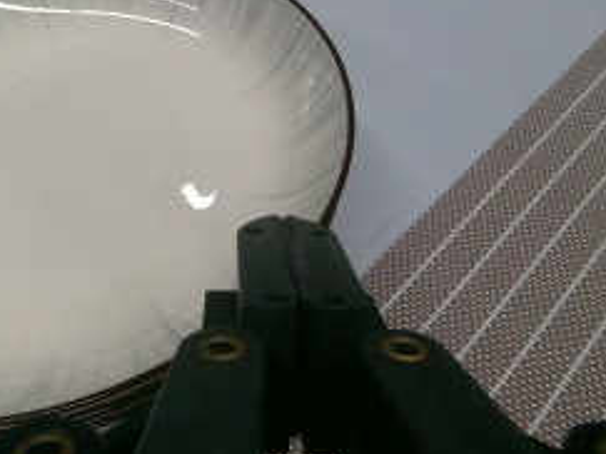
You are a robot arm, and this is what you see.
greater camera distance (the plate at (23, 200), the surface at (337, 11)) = the surface at (337, 11)
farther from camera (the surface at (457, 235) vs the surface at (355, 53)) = the surface at (355, 53)
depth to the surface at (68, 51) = 0.211 m
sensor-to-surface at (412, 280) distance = 0.178 m
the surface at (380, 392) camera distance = 0.065 m
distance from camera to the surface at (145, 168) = 0.191 m
